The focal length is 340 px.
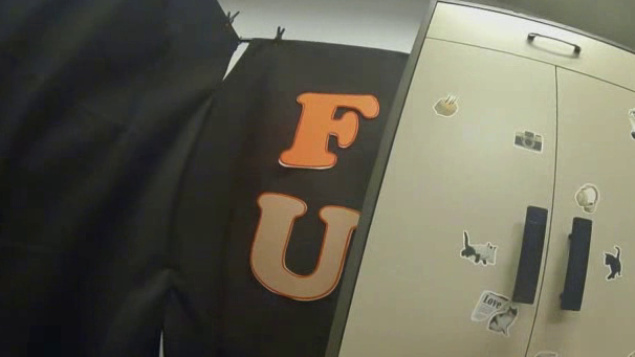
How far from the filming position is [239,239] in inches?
37.46

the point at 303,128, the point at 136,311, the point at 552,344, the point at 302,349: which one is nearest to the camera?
the point at 552,344

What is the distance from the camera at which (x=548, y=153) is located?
1.371ft

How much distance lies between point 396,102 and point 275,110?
0.626 m

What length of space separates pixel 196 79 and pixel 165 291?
689mm

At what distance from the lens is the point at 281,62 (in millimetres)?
1157

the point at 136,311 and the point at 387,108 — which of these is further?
the point at 387,108

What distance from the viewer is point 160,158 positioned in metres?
0.836

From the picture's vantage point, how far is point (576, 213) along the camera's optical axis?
14.67 inches

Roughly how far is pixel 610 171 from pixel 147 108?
0.987 meters

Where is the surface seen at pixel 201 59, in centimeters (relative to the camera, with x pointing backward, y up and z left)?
(-96.1, 42.2, 38.8)

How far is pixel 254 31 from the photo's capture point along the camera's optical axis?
52.90 inches

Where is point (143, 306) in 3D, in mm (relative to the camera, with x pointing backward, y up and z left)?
(-725, -344, 476)

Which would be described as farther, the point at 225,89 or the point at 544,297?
the point at 225,89

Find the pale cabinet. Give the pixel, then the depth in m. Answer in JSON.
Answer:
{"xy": [464, 263], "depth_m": 0.395}

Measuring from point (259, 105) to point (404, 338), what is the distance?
93.4 centimetres

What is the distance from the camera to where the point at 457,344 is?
0.357 m

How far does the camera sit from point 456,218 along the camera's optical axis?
0.420m
